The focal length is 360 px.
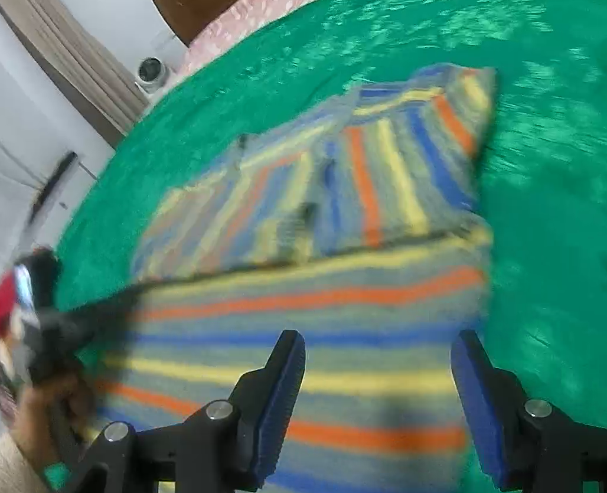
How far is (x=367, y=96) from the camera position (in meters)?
0.345

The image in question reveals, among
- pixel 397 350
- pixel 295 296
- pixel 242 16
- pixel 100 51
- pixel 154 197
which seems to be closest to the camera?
pixel 397 350

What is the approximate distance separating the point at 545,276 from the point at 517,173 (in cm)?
7.6

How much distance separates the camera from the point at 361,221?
0.244m

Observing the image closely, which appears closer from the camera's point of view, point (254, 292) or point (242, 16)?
point (254, 292)

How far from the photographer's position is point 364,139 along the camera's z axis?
303mm

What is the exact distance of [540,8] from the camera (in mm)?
273

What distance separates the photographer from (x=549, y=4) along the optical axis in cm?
27.0

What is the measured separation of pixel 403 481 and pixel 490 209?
0.158 metres

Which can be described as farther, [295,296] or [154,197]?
[154,197]

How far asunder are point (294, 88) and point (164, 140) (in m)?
0.416

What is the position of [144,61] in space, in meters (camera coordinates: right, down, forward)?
(-1.071, -1.150, 1.969)

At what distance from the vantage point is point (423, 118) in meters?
0.269

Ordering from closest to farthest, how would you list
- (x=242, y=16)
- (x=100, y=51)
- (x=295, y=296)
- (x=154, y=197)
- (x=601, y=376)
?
(x=601, y=376) → (x=295, y=296) → (x=154, y=197) → (x=242, y=16) → (x=100, y=51)

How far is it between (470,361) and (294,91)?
1.546ft

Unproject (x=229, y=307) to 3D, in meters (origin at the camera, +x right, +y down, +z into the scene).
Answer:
(-0.058, 0.046, 0.274)

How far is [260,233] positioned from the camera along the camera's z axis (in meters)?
0.313

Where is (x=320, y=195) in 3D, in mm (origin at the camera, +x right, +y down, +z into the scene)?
(14, -41, 293)

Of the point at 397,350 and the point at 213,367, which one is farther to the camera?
the point at 213,367

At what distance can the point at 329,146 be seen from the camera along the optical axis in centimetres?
33.1

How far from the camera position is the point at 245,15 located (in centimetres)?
142.1

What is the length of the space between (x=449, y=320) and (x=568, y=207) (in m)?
0.098

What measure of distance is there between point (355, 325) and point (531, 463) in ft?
0.470
